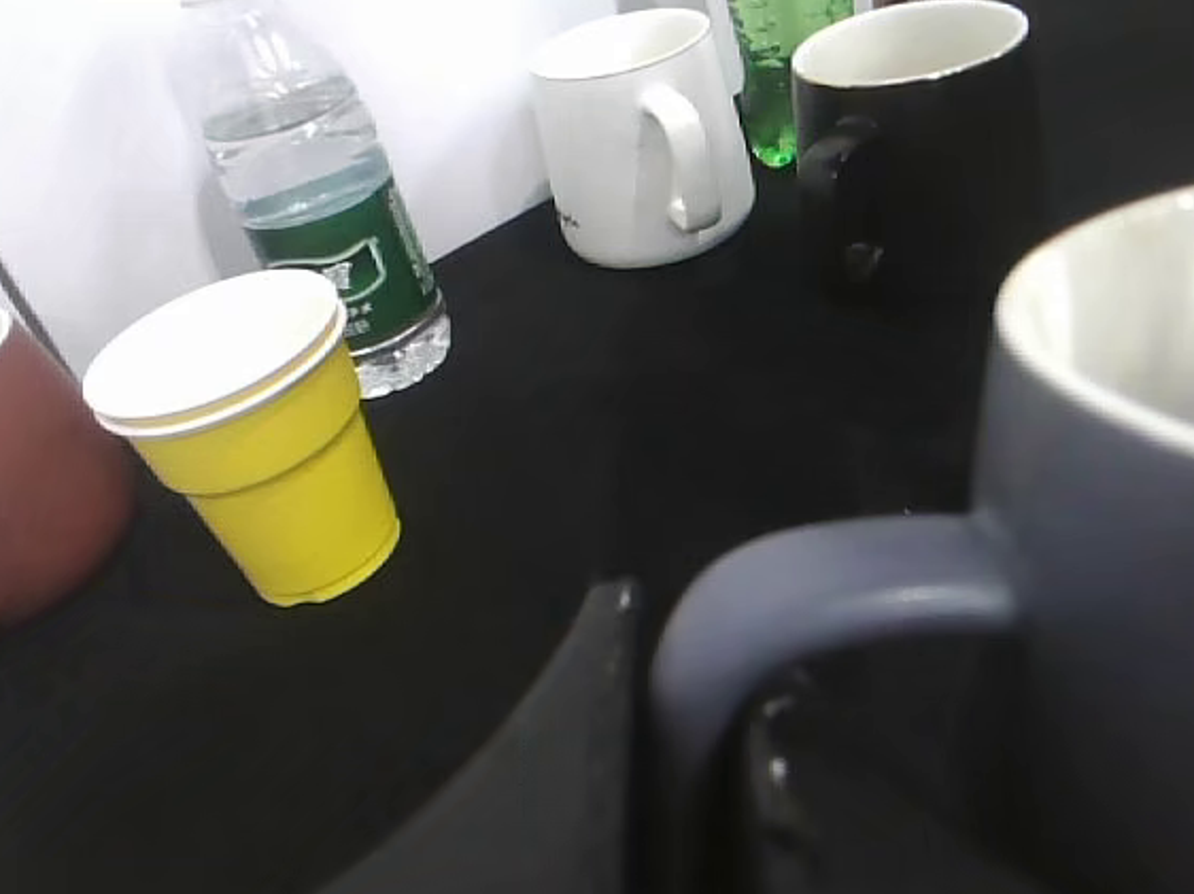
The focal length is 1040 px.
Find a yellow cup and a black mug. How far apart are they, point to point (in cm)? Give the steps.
Yellow cup: at (258, 438), depth ~ 27.7 cm
Black mug: at (923, 119), depth ~ 33.6 cm
Gap in the image plane ~ 21.5 cm
Depth gap = 33.6 - 27.7 = 5.9 cm
Total distance = sqrt(gap in the image plane**2 + depth gap**2) = sqrt(21.5**2 + 5.9**2) = 22.3 cm
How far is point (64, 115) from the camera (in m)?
0.387
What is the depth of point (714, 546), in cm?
28.9
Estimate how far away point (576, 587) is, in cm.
28.8
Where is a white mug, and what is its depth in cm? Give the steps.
Position in the image: (636, 128)
Opposite edges: (541, 157), (740, 120)
Size in pixels = sqrt((740 - 541)**2 + (157 - 120)**2) = 202 px
Physical size ~ 8.6 cm
Depth = focal length * physical size / size in pixels = 1040 * 8.6 / 202 = 44.3 cm
